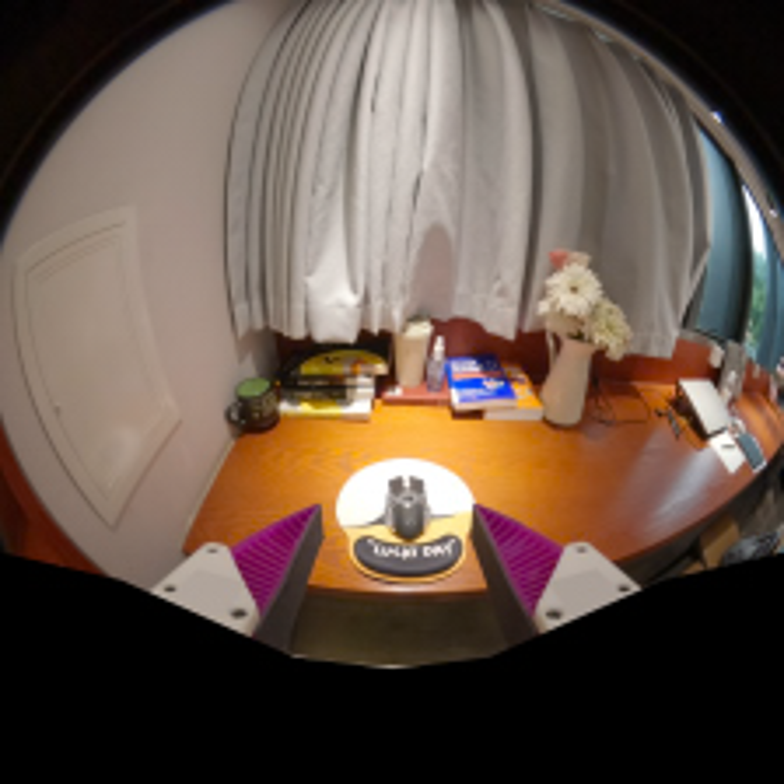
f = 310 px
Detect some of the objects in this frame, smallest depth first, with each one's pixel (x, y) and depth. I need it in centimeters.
1. mouse pad: [376, 551]; 40.3 cm
2. white flower: [607, 327]; 48.6 cm
3. white flower: [575, 288]; 48.6 cm
4. dark green mug: [253, 407]; 59.8 cm
5. white flower vase: [561, 397]; 64.0 cm
6. white cup: [411, 341]; 68.1 cm
7. clear bottle: [435, 362]; 69.6 cm
8. blue book: [477, 379]; 73.3 cm

